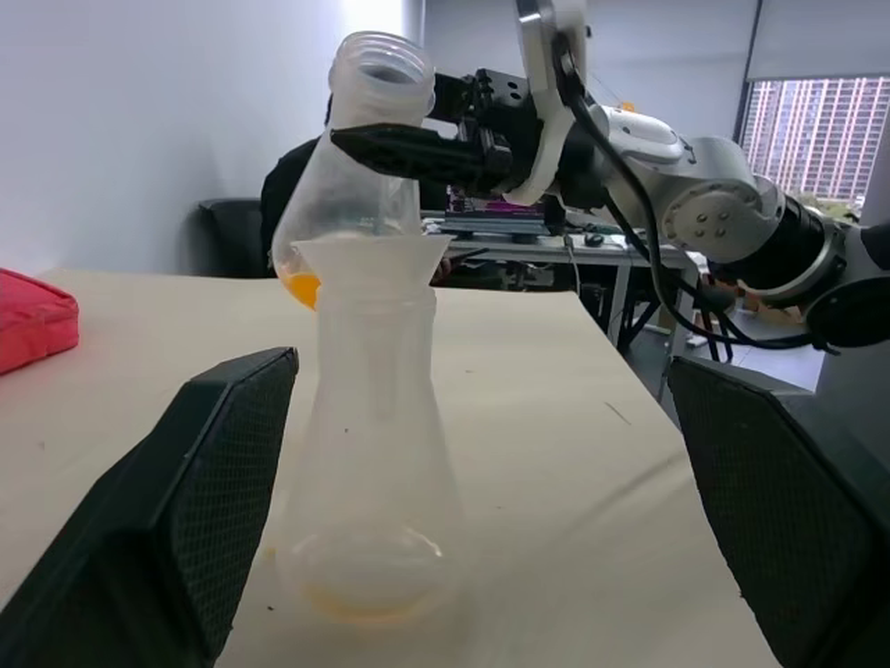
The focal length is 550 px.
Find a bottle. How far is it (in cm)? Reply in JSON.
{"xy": [381, 77], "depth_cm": 24.7}
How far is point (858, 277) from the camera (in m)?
0.314
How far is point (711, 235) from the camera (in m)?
0.309
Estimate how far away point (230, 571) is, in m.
0.070
